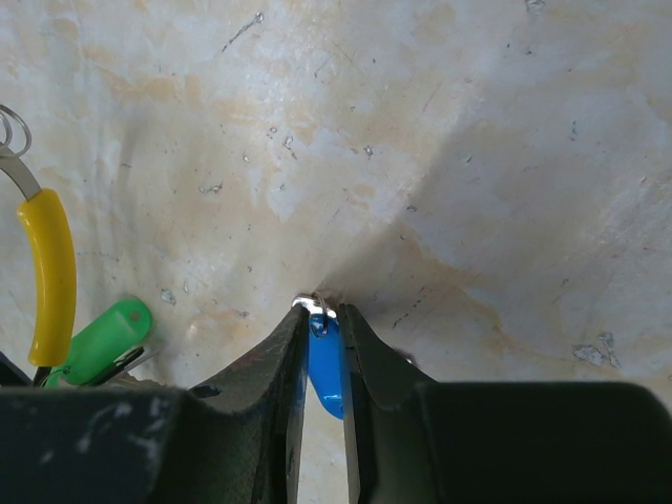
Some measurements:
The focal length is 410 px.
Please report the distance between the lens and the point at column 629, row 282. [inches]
Around 4.3 inches.
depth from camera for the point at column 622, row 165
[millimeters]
Somewhere near 101 millimeters.
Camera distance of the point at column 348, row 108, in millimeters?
Roughly 124 millimeters from the viewpoint.
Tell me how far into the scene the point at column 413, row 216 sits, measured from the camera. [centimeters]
It's 12.8 centimeters away.
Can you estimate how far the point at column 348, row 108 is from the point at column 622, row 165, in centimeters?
That's roughly 7.5 centimeters.
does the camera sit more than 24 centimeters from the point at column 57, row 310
No
